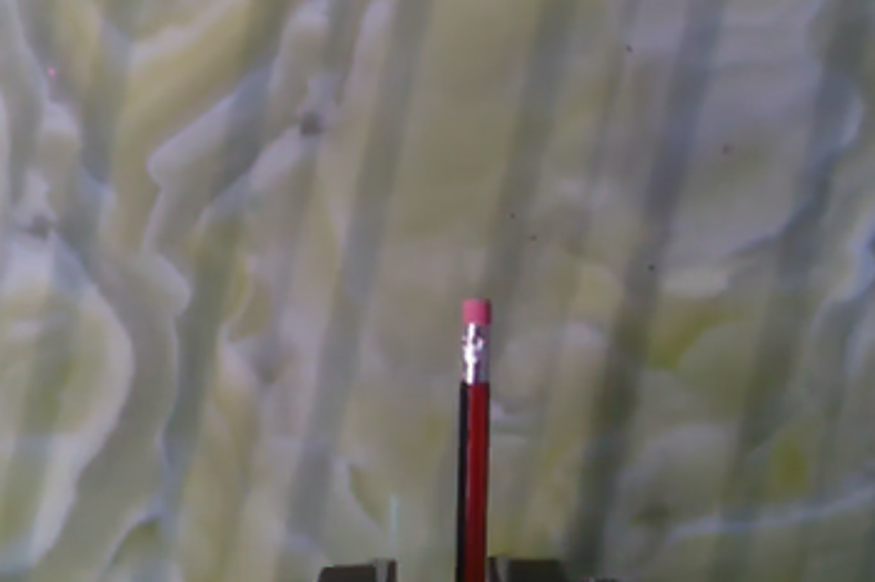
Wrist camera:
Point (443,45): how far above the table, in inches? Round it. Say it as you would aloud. zero inches
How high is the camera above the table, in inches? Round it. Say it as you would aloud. twelve inches
